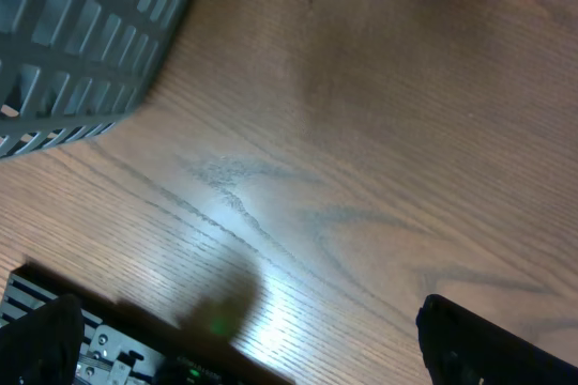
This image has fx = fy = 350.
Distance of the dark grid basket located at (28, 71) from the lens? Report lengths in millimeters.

152

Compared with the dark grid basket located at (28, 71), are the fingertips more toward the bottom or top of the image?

bottom

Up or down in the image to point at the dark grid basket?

up

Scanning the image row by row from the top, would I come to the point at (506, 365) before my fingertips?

no

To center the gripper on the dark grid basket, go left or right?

left

